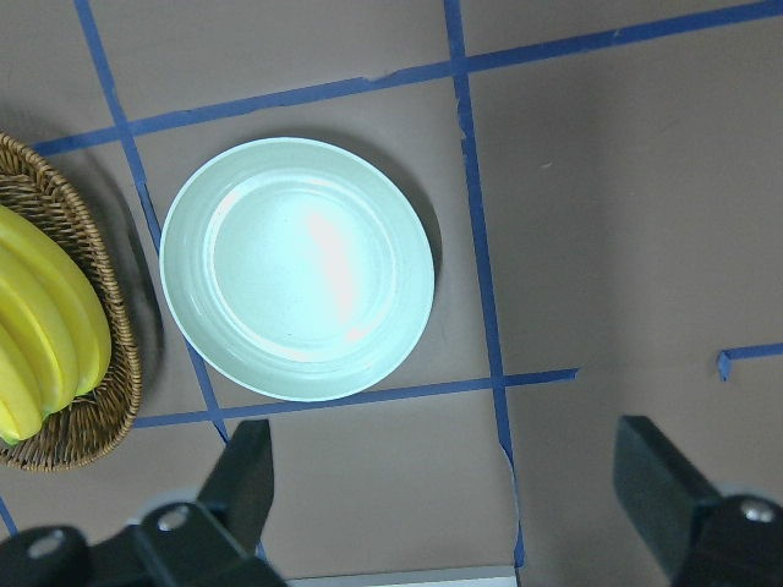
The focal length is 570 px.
depth at the pale mint plate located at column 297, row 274: 17 inches.
the pale mint plate left/right from fingers: 4 inches left.
